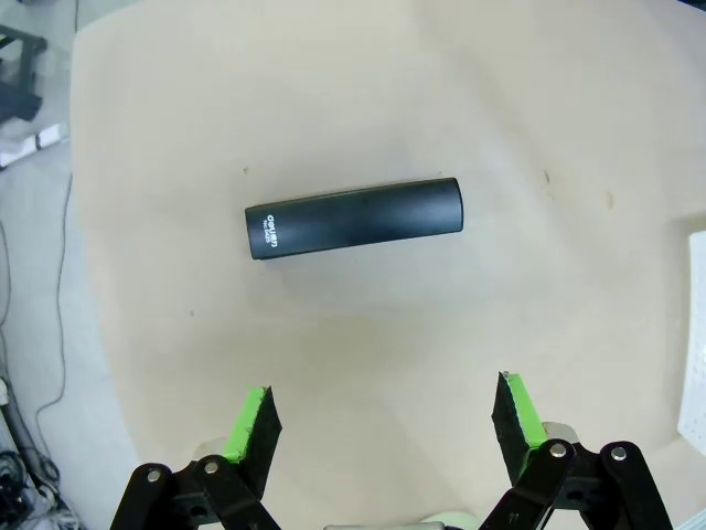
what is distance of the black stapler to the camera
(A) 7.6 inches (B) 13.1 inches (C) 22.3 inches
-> (A)
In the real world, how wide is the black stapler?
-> 1.1 inches
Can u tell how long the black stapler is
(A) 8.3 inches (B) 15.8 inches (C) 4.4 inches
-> (C)
